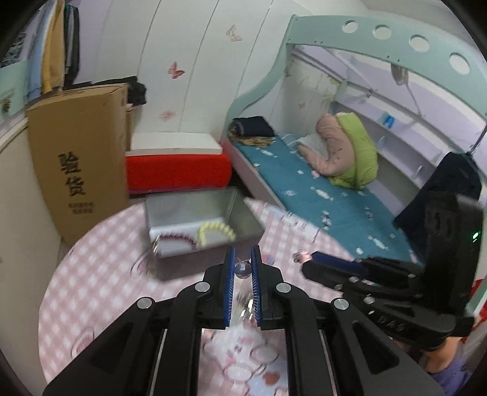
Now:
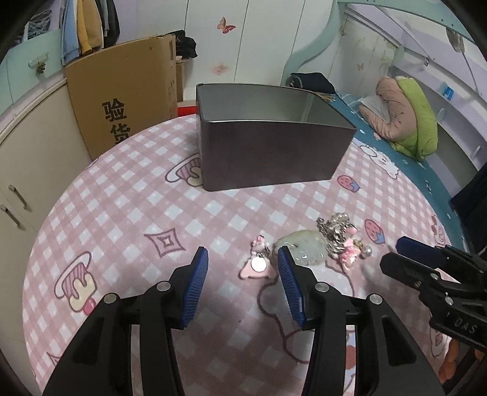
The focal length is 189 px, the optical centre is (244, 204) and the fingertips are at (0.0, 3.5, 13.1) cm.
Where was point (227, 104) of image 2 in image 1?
[168, 210]
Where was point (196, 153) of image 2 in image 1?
[149, 248]
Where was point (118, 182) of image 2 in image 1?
[97, 274]
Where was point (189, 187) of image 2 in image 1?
[149, 279]
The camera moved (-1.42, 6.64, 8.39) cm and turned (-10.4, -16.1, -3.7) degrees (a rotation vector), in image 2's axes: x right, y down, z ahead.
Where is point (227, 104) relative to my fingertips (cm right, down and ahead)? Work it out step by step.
Match in image 1: (168, 210)
Lens distortion: too large to triangulate
Depth ≈ 19.3 cm
Right of the camera ≈ -2.0 cm
Down from the camera ≈ -11.3 cm
From the fingertips = (right, down, depth) - fingertips = (-2.0, -11.3, 19.3) - (0.0, 3.5, 13.1) = (-2.0, -14.8, 6.2) cm
If I closed now, would that point be between the fingertips? no
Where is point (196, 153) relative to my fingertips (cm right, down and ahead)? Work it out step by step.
Match in image 1: (149, 248)
Lens distortion: too large to triangulate
Depth ≈ 19.8 cm
Right of the camera ≈ -5.3 cm
Down from the camera ≈ -5.6 cm
From the fingertips = (right, down, depth) - fingertips = (-5.3, -5.6, 19.8) - (0.0, 3.5, 13.1) = (-5.3, -9.1, 6.7) cm
If I closed now, would that point be between the fingertips? no
